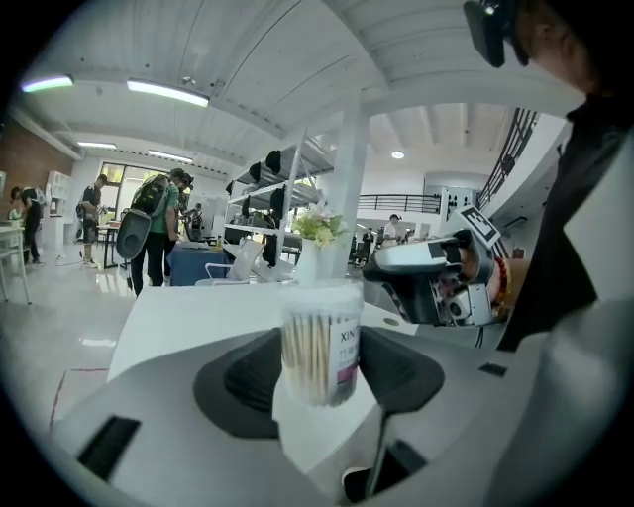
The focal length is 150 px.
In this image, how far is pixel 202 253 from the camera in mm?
1406

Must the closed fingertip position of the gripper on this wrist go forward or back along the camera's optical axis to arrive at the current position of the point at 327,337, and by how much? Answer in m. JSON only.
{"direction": "back", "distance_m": 0.034}

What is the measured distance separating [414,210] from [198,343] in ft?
23.670

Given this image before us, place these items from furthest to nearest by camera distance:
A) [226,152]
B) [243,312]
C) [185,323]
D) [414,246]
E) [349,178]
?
[226,152] > [349,178] > [243,312] > [185,323] > [414,246]

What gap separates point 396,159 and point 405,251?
7.827m

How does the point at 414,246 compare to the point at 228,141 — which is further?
the point at 228,141

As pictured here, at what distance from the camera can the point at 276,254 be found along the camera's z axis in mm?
1184

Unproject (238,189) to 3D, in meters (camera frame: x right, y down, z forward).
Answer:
(-1.422, -1.187, 2.391)

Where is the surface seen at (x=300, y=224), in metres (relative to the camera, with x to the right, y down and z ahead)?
(-0.057, -0.108, 0.510)

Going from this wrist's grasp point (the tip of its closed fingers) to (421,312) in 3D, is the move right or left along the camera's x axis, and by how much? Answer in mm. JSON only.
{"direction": "right", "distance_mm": 137}

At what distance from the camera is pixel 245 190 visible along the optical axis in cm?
209.1

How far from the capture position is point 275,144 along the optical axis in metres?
2.547

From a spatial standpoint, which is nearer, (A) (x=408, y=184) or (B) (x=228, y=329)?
(B) (x=228, y=329)

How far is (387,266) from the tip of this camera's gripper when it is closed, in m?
0.081

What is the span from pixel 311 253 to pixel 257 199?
1.730 metres

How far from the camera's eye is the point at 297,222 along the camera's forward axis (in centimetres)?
51.3

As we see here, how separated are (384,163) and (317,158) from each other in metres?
6.336

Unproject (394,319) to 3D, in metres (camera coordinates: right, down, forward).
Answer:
(0.300, 0.249, 0.516)

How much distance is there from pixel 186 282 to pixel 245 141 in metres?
3.093

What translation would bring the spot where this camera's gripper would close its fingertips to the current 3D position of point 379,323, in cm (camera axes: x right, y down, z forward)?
(21.0, 18.4, 36.2)

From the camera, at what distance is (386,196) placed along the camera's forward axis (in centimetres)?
613.0

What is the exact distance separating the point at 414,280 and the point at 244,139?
12.596ft

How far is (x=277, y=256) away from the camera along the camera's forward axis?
3.910 ft

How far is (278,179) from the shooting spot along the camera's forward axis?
1951mm

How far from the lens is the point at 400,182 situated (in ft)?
18.661

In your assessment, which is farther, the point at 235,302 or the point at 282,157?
the point at 282,157

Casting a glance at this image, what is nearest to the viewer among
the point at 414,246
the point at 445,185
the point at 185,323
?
the point at 414,246
